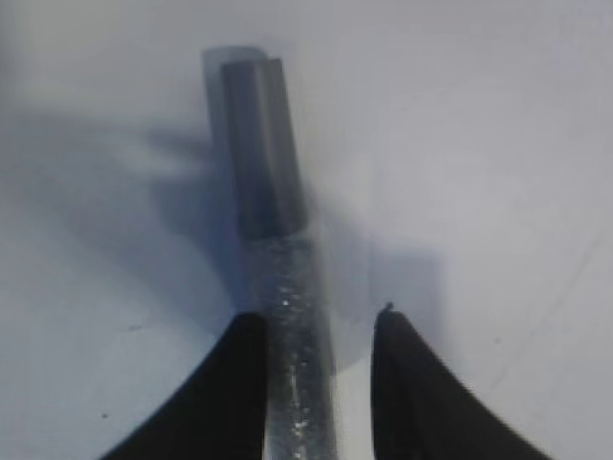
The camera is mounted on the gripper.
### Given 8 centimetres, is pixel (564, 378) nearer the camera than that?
No.

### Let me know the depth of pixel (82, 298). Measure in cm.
Its depth is about 12.5 centimetres.

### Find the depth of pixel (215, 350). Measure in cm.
10.3 centimetres from the camera.

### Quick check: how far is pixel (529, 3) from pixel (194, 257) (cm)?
Around 8.3 centimetres.

